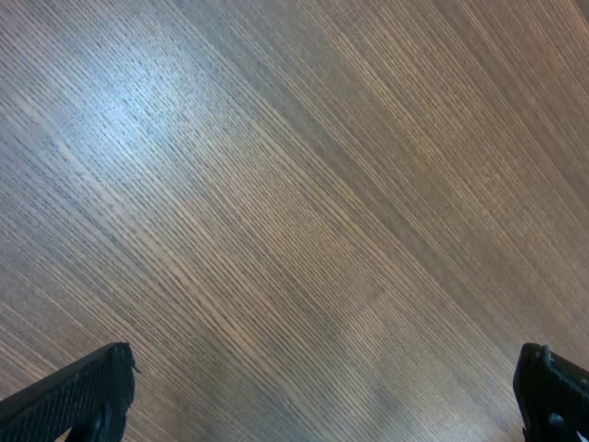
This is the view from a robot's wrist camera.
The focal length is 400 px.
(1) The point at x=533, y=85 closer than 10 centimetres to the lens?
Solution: no
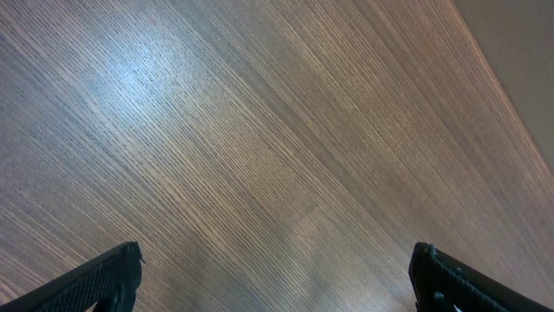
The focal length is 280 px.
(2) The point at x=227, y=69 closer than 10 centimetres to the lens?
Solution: no
